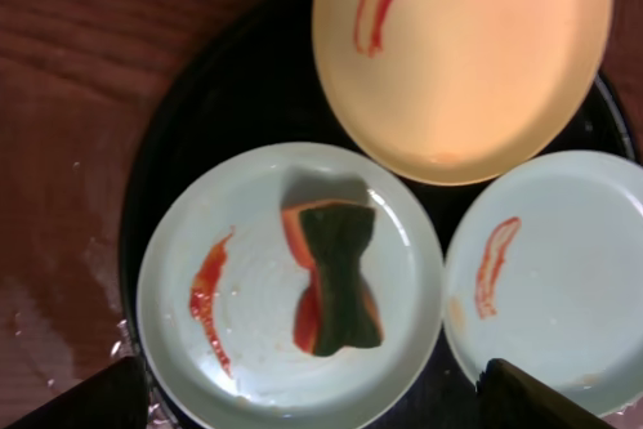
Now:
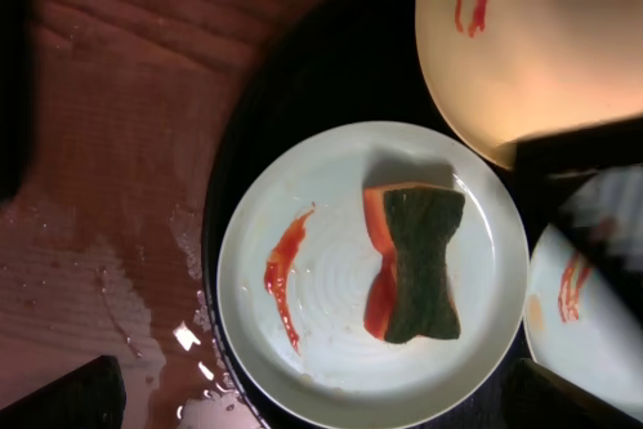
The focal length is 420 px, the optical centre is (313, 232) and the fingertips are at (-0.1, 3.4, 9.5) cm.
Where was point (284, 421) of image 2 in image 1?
out of view
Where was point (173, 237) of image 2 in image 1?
[90, 272]
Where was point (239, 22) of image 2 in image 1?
[142, 51]
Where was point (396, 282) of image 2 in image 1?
[320, 297]
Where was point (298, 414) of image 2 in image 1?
out of view
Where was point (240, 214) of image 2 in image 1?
[157, 243]
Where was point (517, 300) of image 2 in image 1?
[435, 304]
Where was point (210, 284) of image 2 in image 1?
[131, 316]
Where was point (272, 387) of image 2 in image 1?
[206, 413]
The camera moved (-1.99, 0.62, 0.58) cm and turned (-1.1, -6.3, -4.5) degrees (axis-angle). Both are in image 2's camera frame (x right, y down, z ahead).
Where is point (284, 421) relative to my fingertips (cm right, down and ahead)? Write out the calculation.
Same point in image 1: out of view, so can't triangulate
Depth ≈ 26.2 cm
Right of the camera = (x - centre x) · depth / focal length = (284 - 313) · 26.2 / 420 = -1.8 cm
Down from the camera = (y - centre y) · depth / focal length = (421 - 232) · 26.2 / 420 = 11.8 cm
From the fingertips = (right, down, depth) - fingertips = (-1.8, 11.8, 26.2) - (-0.1, 3.4, 9.5) = (-1.7, 8.4, 16.7) cm
Between the fingers? no
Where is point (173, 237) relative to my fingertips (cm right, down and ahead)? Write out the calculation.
Same point in image 1: (90, 272)
Lens distortion: small
Corrected for the turn = (90, 272) rotated by (1.1, 6.3, 4.5) degrees = (144, 247)
Disparity in x = 144 - 173 = -29 px
Pixels from centre = 144 - 313 = -169 px
Depth = (focal length · move right - pixels from centre · move ahead) / disparity = (420 · (-1.99) - (-169) · 0.58) / (-29) = (-835.8 - (-98.02)) / (-29) = -737.78 / (-29) = 25.4 cm
Right of the camera = (x - centre x) · depth / focal length = (173 - 313) · 25.4 / 420 = -8.5 cm
Down from the camera = (y - centre y) · depth / focal length = (237 - 232) · 25.4 / 420 = 0.3 cm
From the fingertips = (right, down, depth) - fingertips = (-8.5, 0.3, 25.4) - (-0.1, 3.4, 9.5) = (-8.4, -3.1, 15.9) cm
Between the fingers? no
